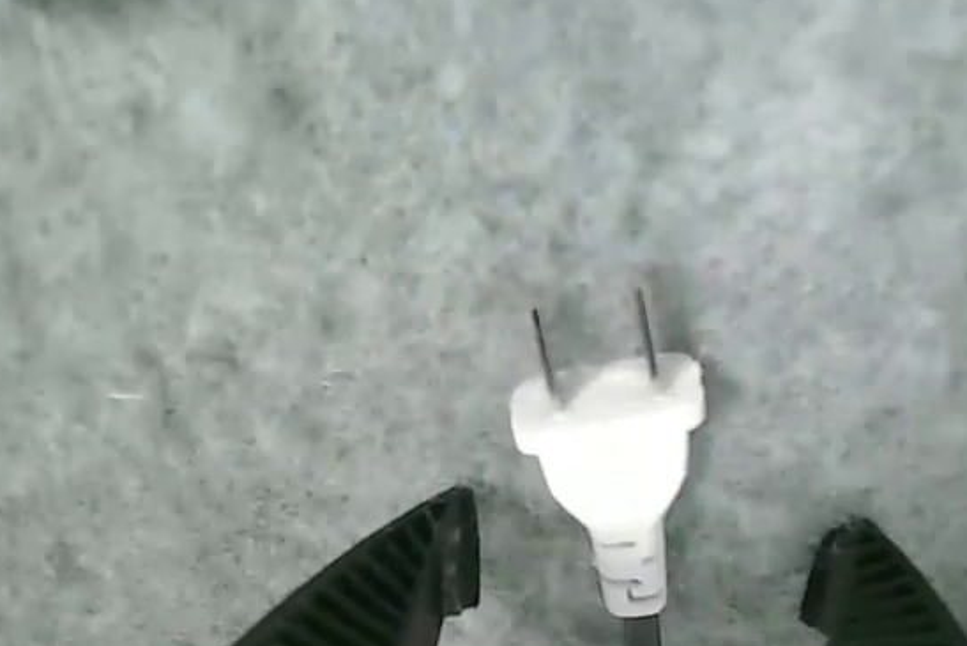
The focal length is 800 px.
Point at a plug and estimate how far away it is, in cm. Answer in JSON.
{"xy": [605, 429], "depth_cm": 12.3}
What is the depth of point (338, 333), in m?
0.128
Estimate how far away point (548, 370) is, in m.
0.127
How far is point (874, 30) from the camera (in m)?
0.101
